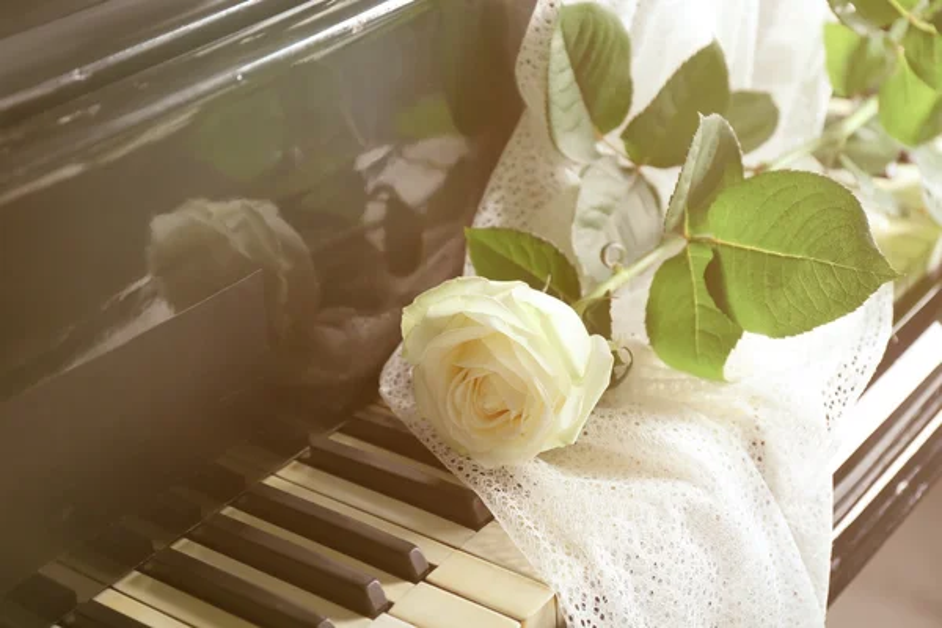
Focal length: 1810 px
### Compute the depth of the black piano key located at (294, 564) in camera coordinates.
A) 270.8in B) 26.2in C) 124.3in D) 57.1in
B) 26.2in

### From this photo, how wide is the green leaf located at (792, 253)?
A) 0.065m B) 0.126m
A) 0.065m

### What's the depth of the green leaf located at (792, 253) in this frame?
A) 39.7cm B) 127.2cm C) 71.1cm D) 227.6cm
C) 71.1cm

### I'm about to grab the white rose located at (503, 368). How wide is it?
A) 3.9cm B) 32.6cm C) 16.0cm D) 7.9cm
D) 7.9cm

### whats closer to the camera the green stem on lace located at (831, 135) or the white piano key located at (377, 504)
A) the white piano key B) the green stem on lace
A) the white piano key

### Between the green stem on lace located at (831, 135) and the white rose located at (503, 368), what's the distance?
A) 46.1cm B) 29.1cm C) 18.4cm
B) 29.1cm

